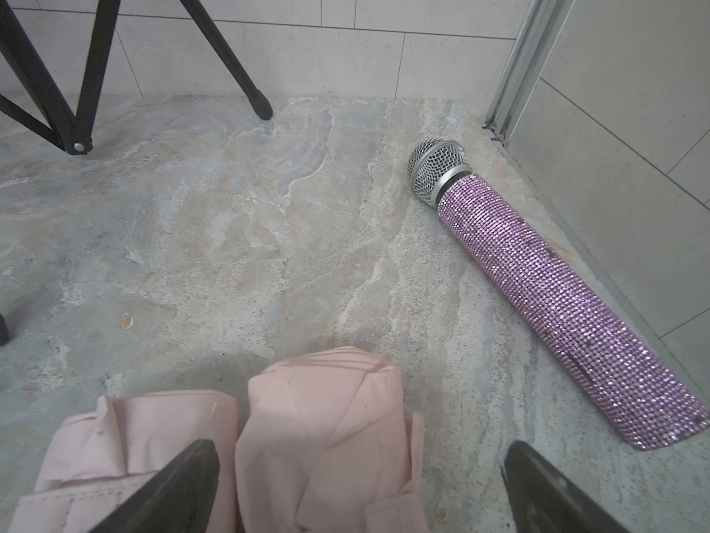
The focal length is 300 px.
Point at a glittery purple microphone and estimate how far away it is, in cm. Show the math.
Location: (543, 296)
Edges: (526, 321), (576, 274)
Span in the image = √((576 − 526)² + (321 − 274)²) = 69 px
Real span ≈ 4.0 cm
Distance from the camera = focal length × real span / span in the image = 300 × 4.0 / 69 = 17.4 cm
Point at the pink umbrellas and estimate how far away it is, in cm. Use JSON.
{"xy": [321, 429], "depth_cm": 11.5}
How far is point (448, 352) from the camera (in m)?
0.186
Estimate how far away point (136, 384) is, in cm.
16.2
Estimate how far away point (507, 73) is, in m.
0.387
